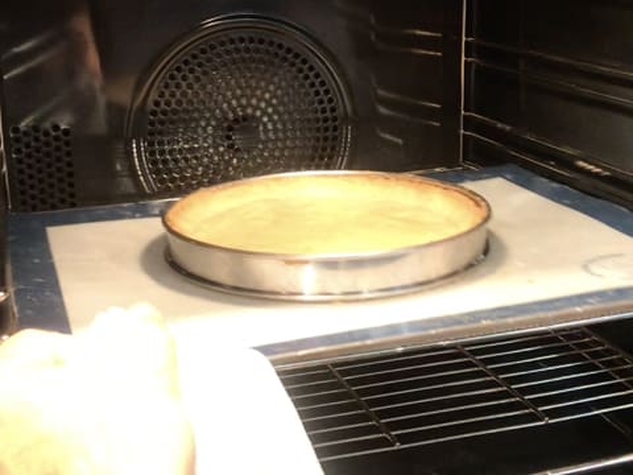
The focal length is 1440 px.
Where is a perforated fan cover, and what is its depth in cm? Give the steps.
Position in the image: (239, 108)
Endpoints: (128, 132), (342, 85)
Apparent span = √((342 − 128)² + (132 − 85)²) = 219 px
Real span ≈ 18.7 cm
Distance = focal length × real span ÷ apparent span = 1440 × 18.7 ÷ 219 = 123.0 cm
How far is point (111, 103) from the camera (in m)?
1.200
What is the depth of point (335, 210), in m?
1.114
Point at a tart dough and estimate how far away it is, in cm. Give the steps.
Position in the image: (326, 214)
Endpoints: (165, 217), (487, 209)
Apparent span = √((487 − 165)² + (217 − 209)²) = 322 px
Real span ≈ 24.5 cm
Distance = focal length × real span ÷ apparent span = 1440 × 24.5 ÷ 322 = 109.6 cm
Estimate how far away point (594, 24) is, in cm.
114.1
